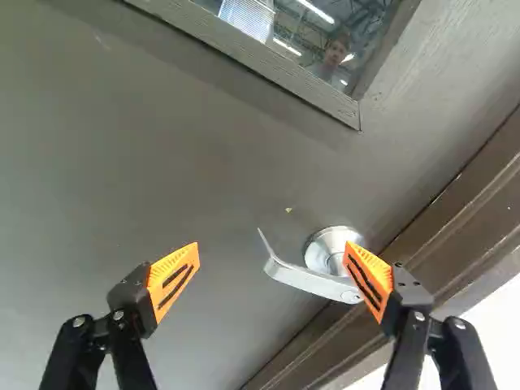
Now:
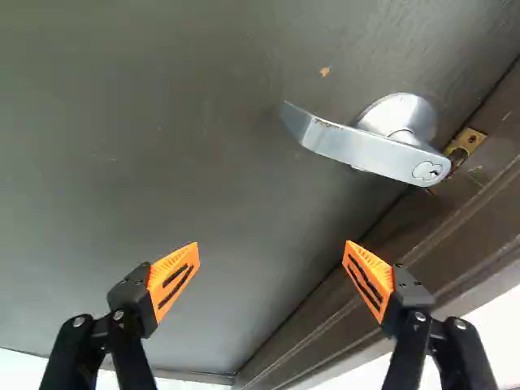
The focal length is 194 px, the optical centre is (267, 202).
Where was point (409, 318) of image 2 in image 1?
on the gripper
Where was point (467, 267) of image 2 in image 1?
[373, 335]
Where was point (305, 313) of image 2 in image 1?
[270, 359]
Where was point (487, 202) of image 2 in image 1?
hidden
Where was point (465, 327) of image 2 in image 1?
on the gripper
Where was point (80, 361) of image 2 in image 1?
on the gripper
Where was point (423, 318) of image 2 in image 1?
on the gripper
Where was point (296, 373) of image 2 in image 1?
out of view
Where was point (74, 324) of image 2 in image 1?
on the gripper
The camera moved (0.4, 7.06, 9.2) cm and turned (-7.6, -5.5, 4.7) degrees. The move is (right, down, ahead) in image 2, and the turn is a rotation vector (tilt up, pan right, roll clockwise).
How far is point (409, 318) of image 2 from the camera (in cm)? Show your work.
Match in image 1: it moves with the camera, so can't triangulate
Depth ~ 10.3 cm
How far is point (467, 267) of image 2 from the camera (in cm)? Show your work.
Match in image 1: (373, 335)
Lens distortion: small
Corrected for the turn = (373, 335) rotated by (7.6, 5.5, -4.7) degrees = (399, 297)
Parallax in x = 399 - 467 = -68 px
Pixels from centre = 399 - 267 = 132 px
Depth = (focal length * move right - pixels from centre * move ahead) / parallax = (194 * 0.4 - 132 * 9.2) / (-68) = (77.6 - 1214.4) / (-68) = -1136.8 / (-68) = 16.7 cm
